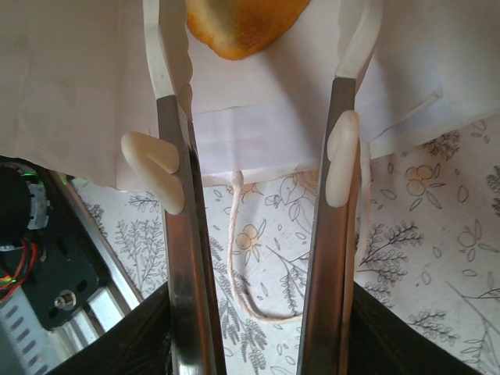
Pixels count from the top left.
up/down move to align with the golden pastry seen at 244,22 (tool frame): up 0.080 m
left/right shift for the golden pastry seen at 244,22: left 0.007 m
